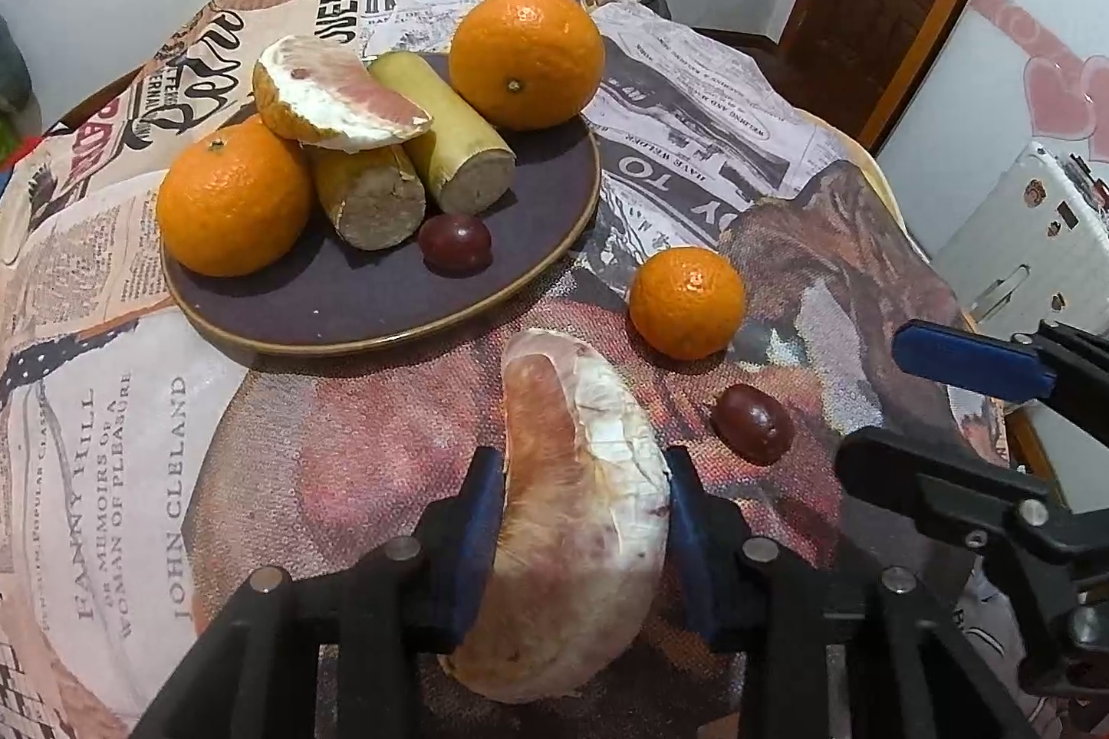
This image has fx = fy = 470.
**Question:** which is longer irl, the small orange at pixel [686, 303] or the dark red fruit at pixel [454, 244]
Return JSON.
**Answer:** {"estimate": "small orange"}

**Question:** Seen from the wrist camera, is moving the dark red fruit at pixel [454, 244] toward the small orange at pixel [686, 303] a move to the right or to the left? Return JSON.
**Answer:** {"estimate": "right"}

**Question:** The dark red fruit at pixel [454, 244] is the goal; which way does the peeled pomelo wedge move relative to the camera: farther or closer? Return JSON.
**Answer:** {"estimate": "farther"}

